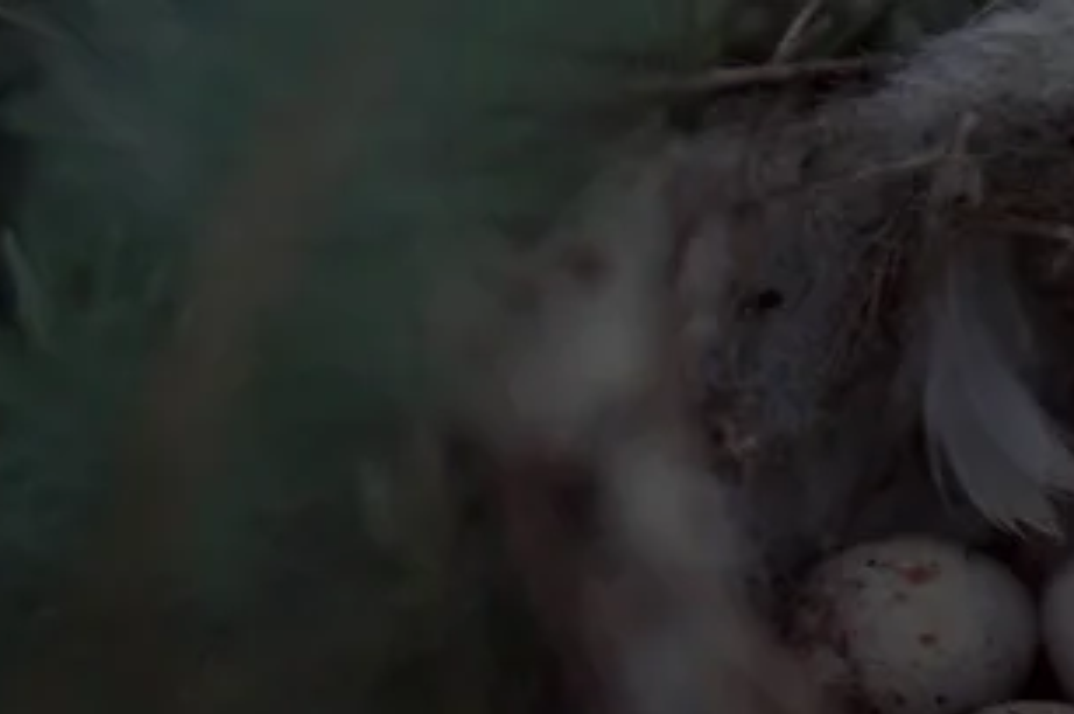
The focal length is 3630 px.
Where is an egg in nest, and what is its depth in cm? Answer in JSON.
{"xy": [914, 635], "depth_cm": 23.5}
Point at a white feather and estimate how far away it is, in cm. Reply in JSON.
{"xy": [991, 397], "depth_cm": 24.4}
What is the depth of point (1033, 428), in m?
0.245
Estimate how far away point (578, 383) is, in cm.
19.2
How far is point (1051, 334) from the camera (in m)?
0.251
